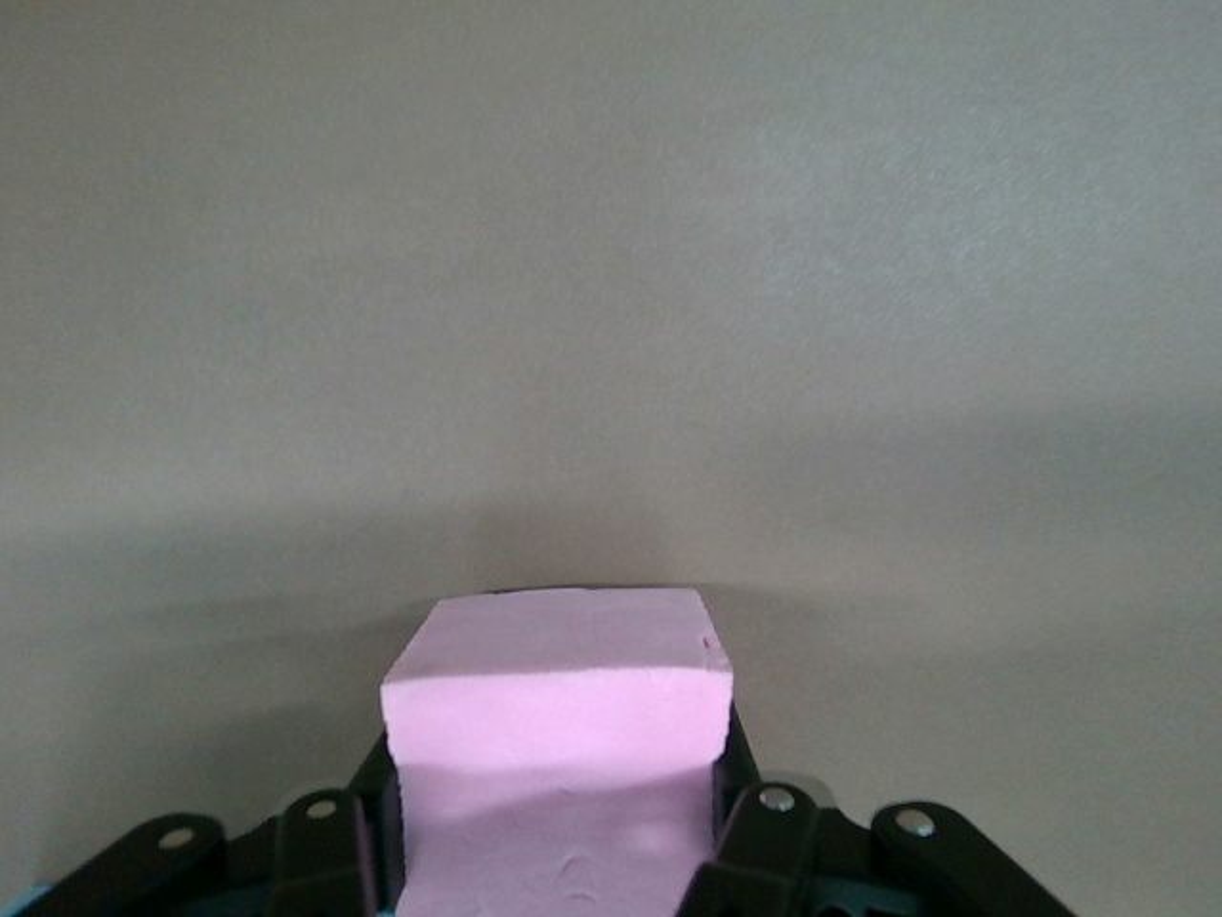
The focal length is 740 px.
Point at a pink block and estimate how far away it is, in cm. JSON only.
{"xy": [558, 717], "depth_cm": 12.6}
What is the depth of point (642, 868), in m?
0.130
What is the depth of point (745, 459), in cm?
18.6
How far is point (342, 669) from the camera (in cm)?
19.3
